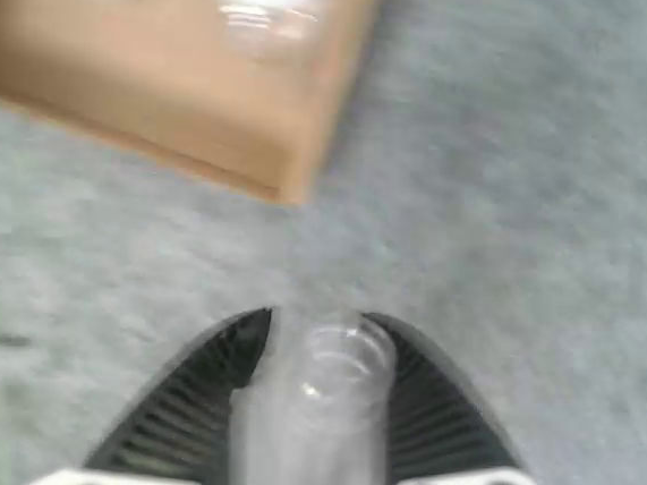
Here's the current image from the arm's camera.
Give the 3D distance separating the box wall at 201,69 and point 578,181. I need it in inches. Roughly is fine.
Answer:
around 8 inches
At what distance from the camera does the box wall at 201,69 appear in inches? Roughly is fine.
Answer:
around 10 inches
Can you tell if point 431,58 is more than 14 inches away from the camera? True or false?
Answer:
false
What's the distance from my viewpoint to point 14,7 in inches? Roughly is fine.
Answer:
around 9 inches
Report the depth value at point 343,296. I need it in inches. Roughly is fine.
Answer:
around 10 inches
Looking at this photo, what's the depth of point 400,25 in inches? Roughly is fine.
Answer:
around 10 inches
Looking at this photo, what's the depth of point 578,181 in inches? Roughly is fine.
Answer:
around 10 inches
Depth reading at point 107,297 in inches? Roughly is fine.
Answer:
around 10 inches
